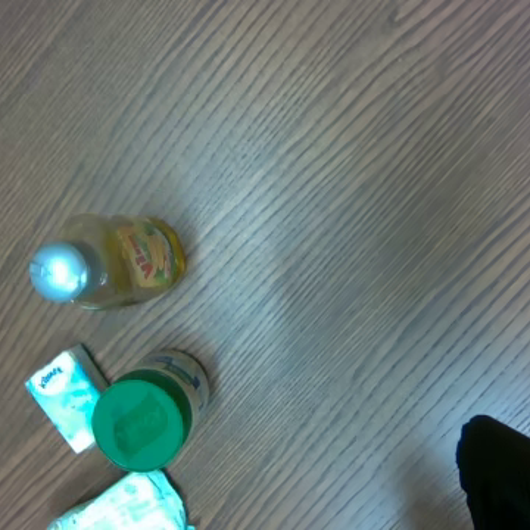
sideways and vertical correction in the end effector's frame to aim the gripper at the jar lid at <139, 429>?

2.5 inches left / 6.6 inches down

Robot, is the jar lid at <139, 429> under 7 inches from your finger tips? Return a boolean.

False

